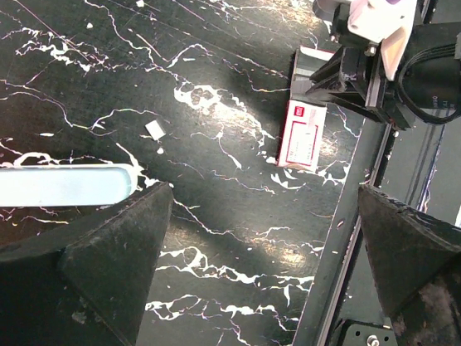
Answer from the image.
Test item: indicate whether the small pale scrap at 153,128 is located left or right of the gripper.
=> Left.
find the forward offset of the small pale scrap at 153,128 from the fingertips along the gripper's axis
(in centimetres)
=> 13 cm.
